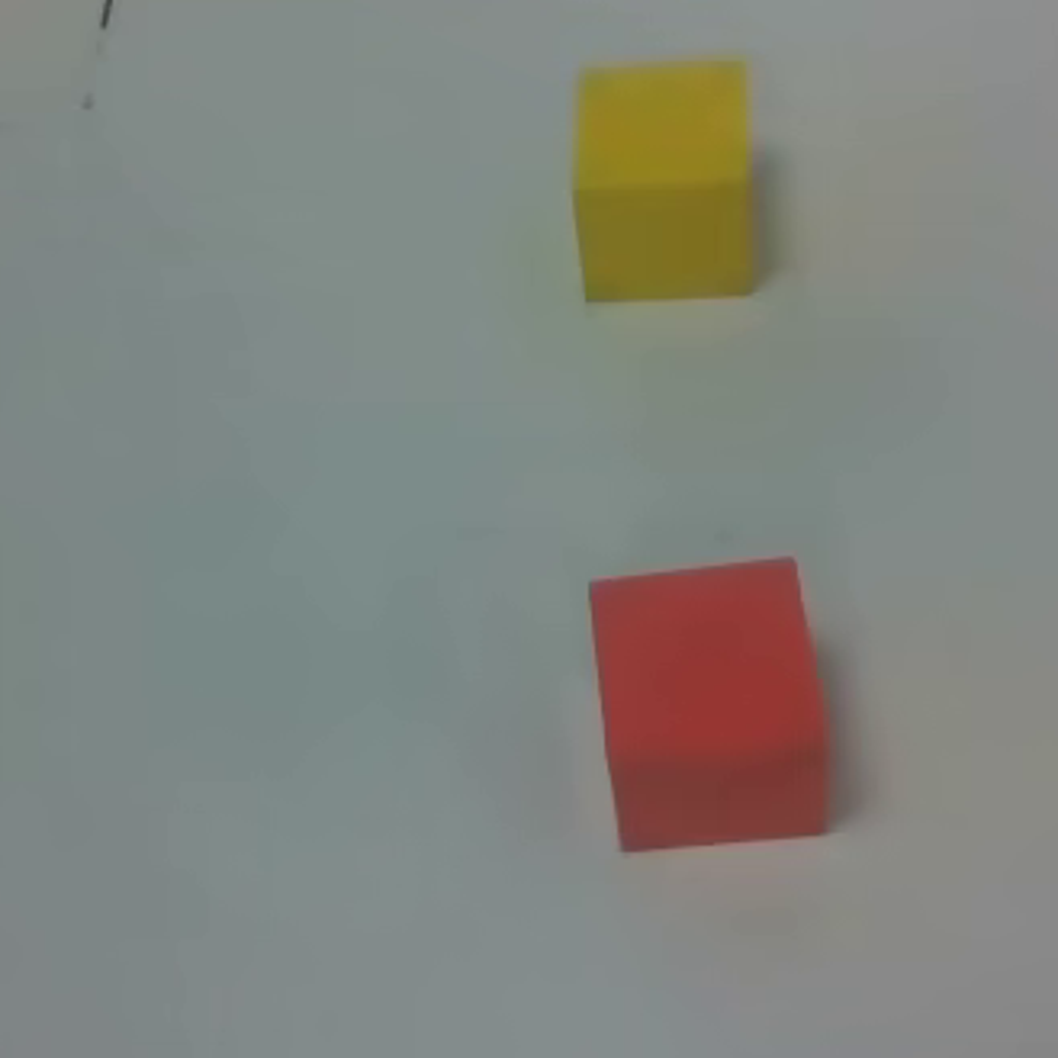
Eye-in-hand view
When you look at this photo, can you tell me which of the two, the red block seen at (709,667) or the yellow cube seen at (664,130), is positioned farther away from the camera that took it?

yellow cube

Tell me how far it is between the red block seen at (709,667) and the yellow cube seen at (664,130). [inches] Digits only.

6

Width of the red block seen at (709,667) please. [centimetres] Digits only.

4

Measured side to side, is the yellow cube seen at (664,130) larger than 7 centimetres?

no

